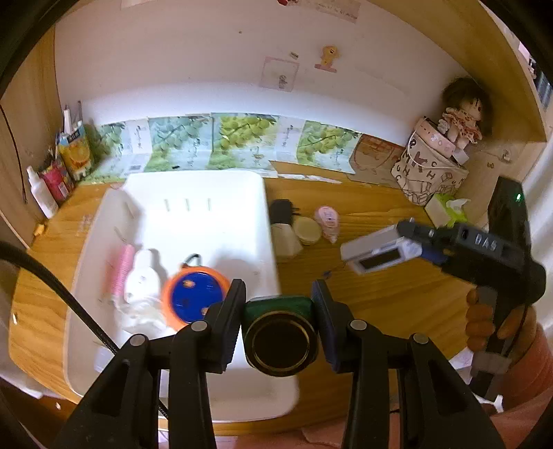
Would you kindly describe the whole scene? A wooden table holds a large white bin with several items in it, and a few small objects sit on the table beside it. Black gripper fingers hold a round, dark green container in the foreground, while a hand at the right holds another black gripper near a pale, boxy object. A doll with dark hair sits by a basket-like container at the back right.
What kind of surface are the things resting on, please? They are resting on a wooden tabletop.
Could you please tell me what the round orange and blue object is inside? The round orange and blue object is inside the white bin.
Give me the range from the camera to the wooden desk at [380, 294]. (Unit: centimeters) about 32.0 centimetres
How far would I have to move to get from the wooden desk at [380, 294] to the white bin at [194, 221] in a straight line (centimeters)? about 33.8 centimetres
